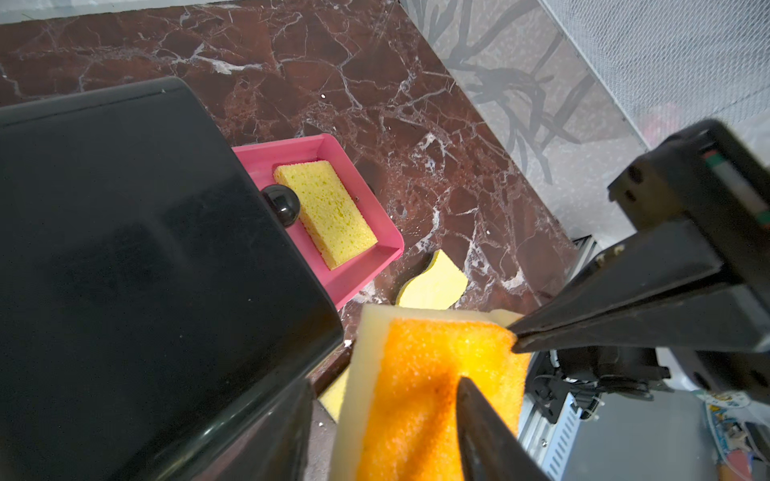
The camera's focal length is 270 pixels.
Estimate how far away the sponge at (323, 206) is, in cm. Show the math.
Actual size ≈ 12.1 cm
Edges: (298, 164), (354, 256)
Size in the image = √((354 − 298)² + (256 − 164)²) = 108 px
Distance from the camera = focal length × actual size ÷ size in the image = 270 × 12.1 ÷ 108 = 30.2 cm
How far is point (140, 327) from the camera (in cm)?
11.8
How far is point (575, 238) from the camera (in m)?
0.67
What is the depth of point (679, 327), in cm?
9.7
